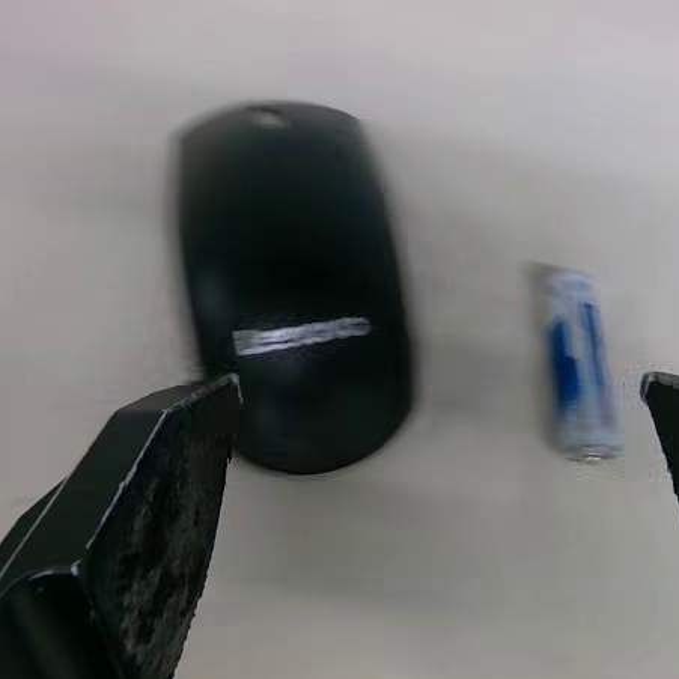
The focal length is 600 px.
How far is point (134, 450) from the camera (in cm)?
6.4
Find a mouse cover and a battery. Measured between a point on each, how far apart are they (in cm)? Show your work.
Mouse cover: at (294, 279), depth ≈ 13.5 cm
Battery: at (574, 363), depth ≈ 15.6 cm
Offset in the image plane ≈ 7.3 cm
Depth offset = 15.6 - 13.5 = 2.1 cm
Distance = √(offset in the image plane² + depth offset²) = √(7.3² + 2.1²) = 7.6 cm
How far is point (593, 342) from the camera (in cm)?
15.9
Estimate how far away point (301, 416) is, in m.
0.13
